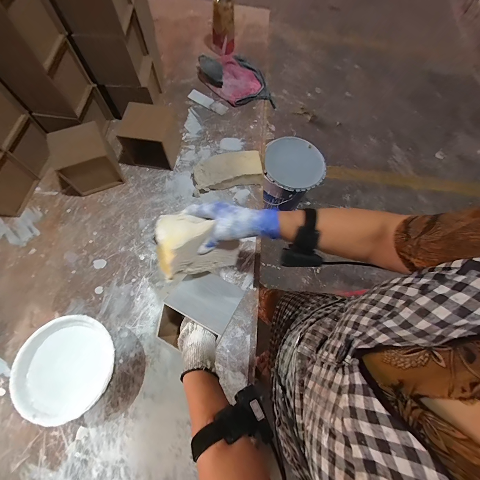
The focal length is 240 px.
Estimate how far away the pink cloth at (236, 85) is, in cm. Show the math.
Endpoints: (198, 56), (275, 109)
True span ≈ 29.3 cm
Span in the image = √((275 - 198)² + (109 - 56)²) = 93 px
Depth = focal length · true span / span in the image = 240 · 29.3 / 93 = 75.6 cm
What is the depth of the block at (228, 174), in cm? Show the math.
Endpoints: (193, 176), (262, 165)
True span ≈ 18.5 cm
Span in the image = √((262 - 193)² + (176 - 165)²) = 70 px
Depth = focal length · true span / span in the image = 240 · 18.5 / 70 = 63.4 cm
